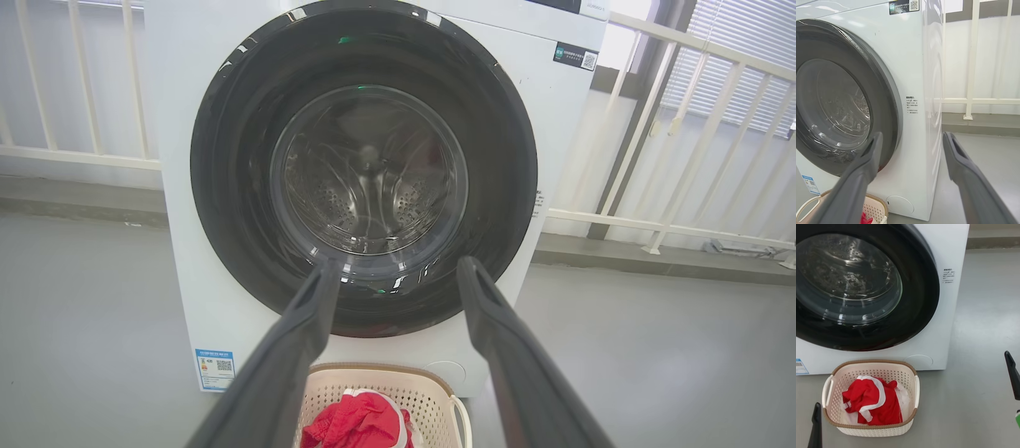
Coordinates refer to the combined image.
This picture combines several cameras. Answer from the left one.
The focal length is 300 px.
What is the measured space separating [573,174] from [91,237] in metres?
2.21

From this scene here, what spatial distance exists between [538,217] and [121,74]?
1.69 meters

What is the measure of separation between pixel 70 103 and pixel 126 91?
26.6cm

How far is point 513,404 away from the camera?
61 millimetres

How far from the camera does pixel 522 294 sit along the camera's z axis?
1225 millimetres

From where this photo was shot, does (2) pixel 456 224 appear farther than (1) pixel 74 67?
No

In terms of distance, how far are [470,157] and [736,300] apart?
1.88m

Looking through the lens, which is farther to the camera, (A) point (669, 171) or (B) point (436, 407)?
(A) point (669, 171)

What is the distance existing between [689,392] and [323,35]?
49.10 inches

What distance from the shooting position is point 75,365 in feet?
2.10

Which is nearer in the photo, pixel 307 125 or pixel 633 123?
pixel 307 125

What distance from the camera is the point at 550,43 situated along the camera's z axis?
1.355 feet

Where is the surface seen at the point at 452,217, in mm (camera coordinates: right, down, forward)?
(87, -39, 516)

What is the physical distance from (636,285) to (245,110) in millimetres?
1744

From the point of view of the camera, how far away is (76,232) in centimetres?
117.9

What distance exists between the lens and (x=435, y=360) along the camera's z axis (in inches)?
24.72

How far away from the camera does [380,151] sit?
1.540 ft

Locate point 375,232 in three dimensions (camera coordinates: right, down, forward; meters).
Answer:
(-0.046, -0.016, 0.540)

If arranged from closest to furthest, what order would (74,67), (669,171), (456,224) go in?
(456,224), (74,67), (669,171)

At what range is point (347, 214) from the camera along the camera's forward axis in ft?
1.73

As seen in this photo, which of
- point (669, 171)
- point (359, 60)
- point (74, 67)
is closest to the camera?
point (359, 60)

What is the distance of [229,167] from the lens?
41.4 centimetres

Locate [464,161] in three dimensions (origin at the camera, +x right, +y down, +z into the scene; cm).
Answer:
(9.5, -11.9, 45.5)
